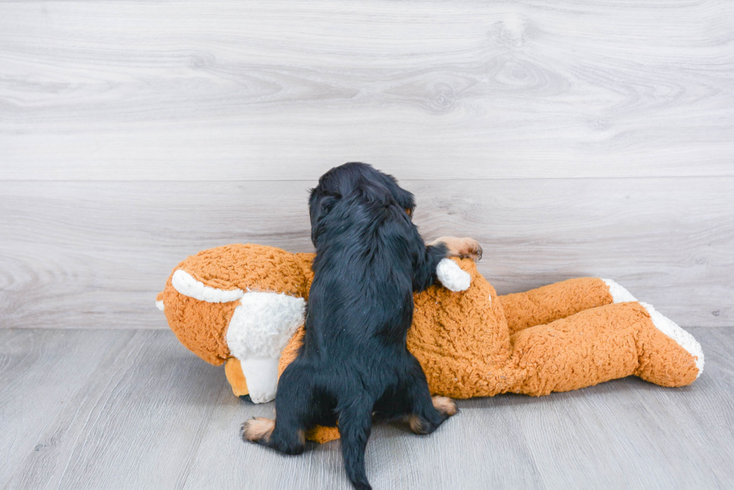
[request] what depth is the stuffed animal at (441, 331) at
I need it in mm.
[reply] roughly 665 millimetres
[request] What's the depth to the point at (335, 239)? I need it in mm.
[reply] roughly 602 millimetres
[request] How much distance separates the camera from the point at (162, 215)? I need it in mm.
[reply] roughly 784 millimetres
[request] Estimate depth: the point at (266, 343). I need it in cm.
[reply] roughly 64.2 centimetres
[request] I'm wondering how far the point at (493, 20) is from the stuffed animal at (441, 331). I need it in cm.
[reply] roughly 35.1 centimetres
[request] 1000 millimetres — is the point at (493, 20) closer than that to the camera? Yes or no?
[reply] yes
